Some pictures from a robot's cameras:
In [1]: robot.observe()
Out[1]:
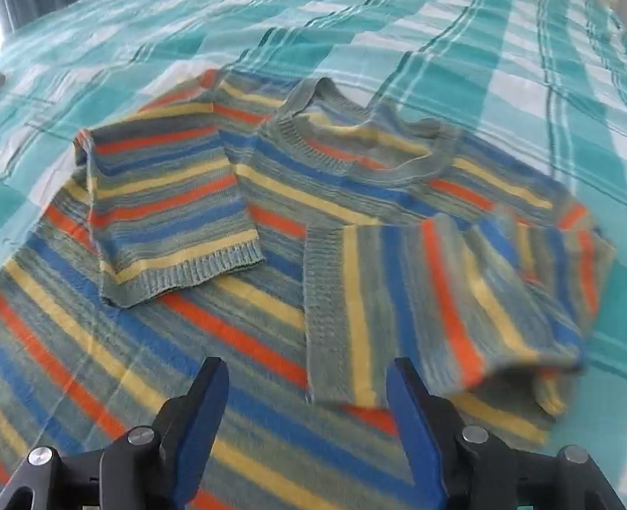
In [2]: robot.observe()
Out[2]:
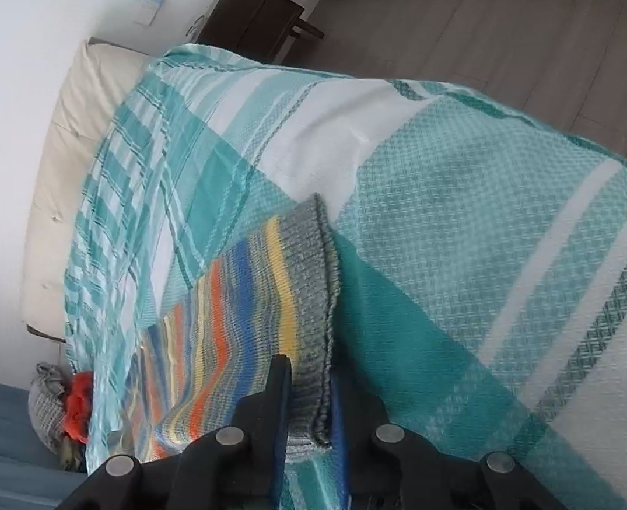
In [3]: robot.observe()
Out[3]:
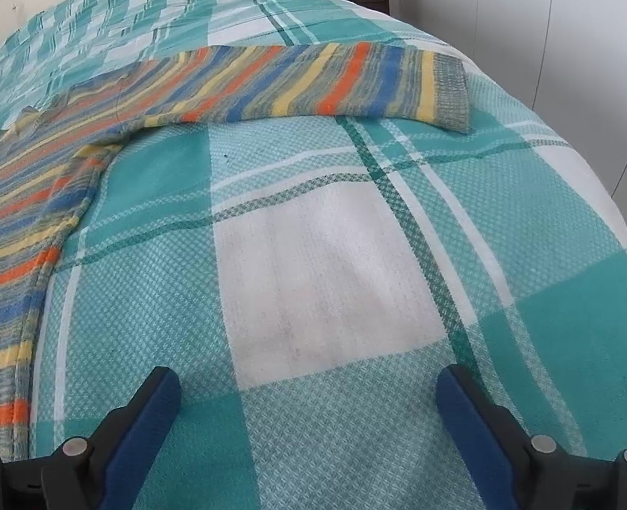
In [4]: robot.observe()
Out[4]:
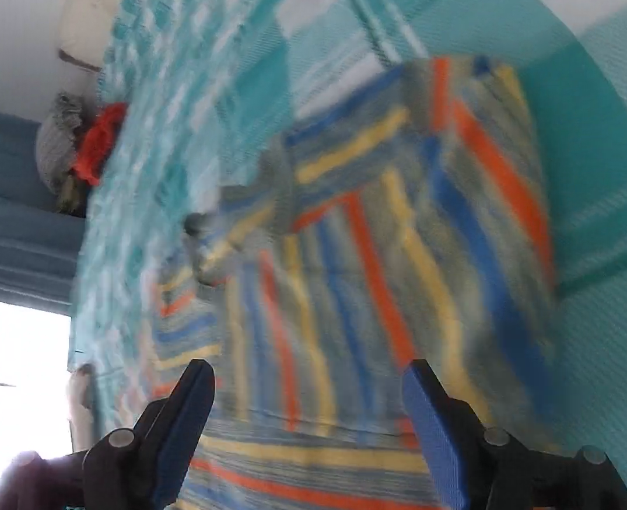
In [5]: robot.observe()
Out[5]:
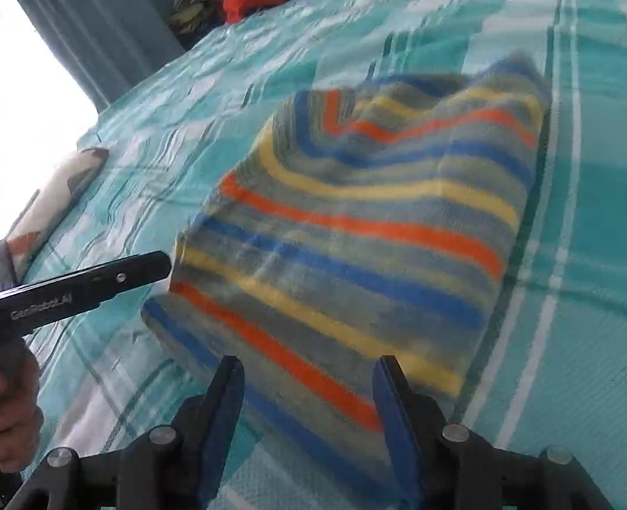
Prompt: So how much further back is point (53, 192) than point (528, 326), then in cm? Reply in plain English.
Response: Something like 40 centimeters.

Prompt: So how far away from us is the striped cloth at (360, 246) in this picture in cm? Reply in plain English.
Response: 17 centimeters from the camera.

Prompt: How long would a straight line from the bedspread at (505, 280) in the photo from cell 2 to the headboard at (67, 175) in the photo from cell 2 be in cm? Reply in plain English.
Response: About 171 centimeters.

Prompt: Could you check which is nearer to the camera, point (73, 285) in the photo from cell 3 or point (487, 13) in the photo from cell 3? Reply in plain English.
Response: Point (73, 285) in the photo from cell 3 sits closer.

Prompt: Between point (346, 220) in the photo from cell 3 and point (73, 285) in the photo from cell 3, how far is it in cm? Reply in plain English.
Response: I get 13 centimeters.

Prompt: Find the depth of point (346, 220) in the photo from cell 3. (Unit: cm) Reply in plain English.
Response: Estimated at 15 centimeters.

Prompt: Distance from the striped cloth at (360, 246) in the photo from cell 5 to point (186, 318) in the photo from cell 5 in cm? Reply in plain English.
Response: About 10 centimeters.

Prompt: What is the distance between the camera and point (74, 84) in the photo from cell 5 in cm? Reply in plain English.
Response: About 149 centimeters.

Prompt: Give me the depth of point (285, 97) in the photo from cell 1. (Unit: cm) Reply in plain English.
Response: Looks like 30 centimeters.

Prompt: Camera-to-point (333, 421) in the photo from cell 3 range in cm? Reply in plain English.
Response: Roughly 10 centimeters from the viewpoint.

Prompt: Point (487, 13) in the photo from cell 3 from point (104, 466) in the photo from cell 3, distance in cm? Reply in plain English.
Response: Approximately 139 centimeters.

